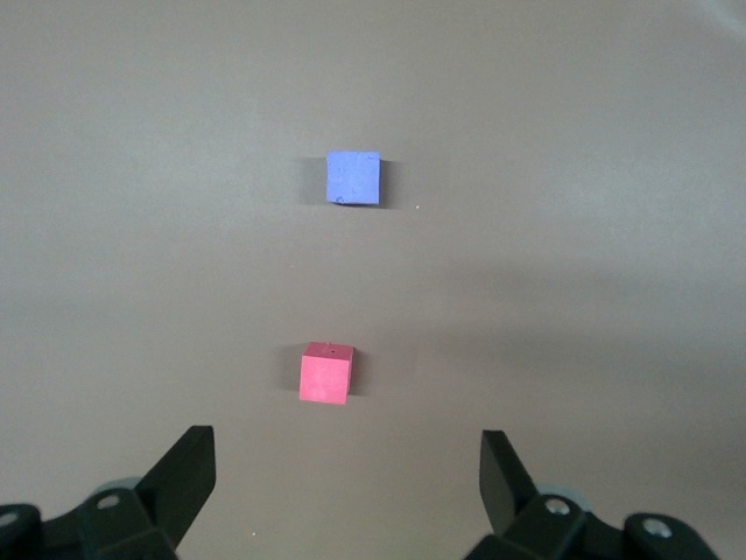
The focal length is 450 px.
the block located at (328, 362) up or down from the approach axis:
down
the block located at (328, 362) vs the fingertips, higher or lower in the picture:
higher
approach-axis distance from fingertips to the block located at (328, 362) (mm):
394
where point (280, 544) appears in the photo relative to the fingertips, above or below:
below
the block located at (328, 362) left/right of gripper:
left
